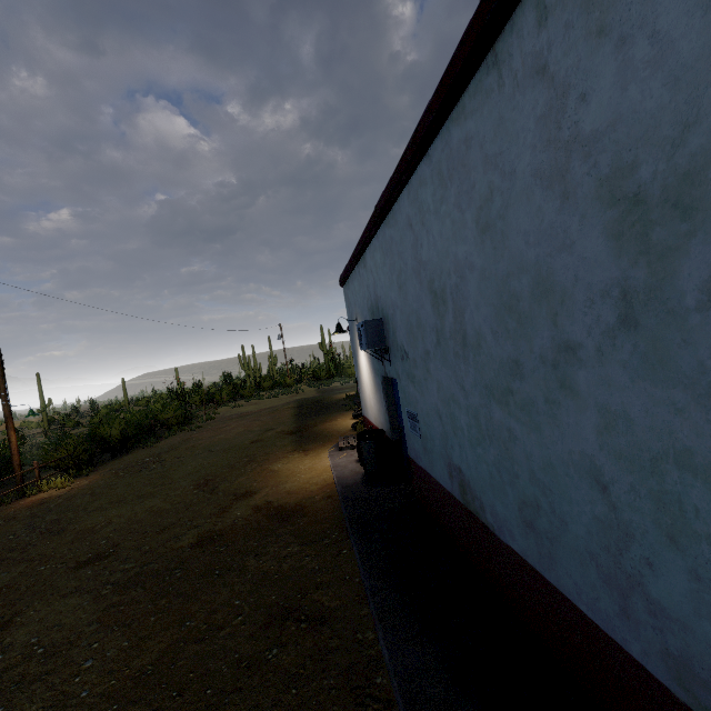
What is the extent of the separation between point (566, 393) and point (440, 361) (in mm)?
2029

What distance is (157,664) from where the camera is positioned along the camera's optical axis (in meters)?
3.66

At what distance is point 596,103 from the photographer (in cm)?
180

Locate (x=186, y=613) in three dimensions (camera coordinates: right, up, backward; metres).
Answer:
(-2.08, -3.17, -4.36)

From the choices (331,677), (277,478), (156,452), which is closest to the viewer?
(331,677)

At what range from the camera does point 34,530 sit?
8156 millimetres

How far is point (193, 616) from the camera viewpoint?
430 centimetres

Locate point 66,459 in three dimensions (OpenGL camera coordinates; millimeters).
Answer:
(-11085, -3979, -13617)

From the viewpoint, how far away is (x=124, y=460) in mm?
14898

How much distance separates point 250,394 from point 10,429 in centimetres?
2419

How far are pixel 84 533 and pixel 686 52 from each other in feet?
34.0

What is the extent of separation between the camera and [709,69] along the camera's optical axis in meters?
1.33

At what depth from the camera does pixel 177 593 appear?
4.79 m

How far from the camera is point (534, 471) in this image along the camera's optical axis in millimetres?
2791

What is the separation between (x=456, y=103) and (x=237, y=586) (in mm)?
6032

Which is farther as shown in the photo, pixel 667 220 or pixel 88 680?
pixel 88 680

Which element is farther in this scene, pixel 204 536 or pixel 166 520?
pixel 166 520

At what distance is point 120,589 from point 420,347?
17.9 feet

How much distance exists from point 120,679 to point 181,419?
67.7 feet

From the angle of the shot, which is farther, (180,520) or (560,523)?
(180,520)

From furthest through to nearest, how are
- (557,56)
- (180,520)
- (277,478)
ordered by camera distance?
1. (277,478)
2. (180,520)
3. (557,56)

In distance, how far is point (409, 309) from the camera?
5152 mm

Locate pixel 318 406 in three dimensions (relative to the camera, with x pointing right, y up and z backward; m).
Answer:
(-2.14, -2.90, -20.42)
